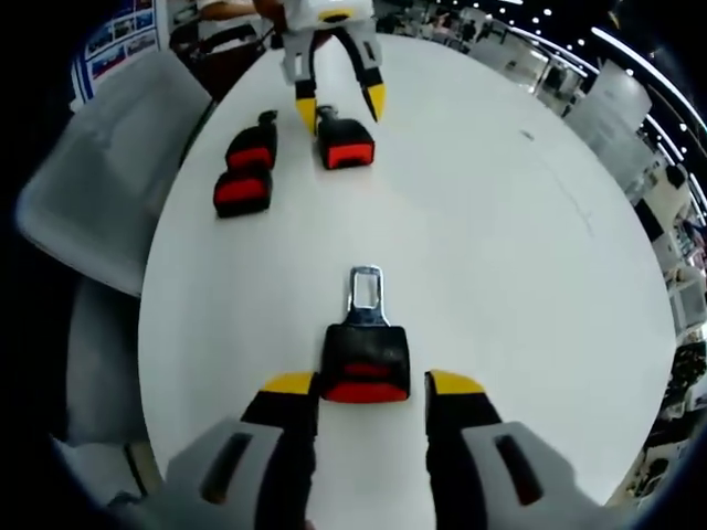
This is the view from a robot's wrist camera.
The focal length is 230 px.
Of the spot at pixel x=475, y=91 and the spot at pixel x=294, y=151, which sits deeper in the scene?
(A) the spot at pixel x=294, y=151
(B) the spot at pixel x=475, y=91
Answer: B
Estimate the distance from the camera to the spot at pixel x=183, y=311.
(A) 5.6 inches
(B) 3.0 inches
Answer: A
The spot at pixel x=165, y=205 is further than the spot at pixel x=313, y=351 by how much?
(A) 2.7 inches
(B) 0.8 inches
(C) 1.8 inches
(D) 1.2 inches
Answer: C
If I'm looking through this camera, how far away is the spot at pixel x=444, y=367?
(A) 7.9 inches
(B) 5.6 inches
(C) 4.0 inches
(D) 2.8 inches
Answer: B
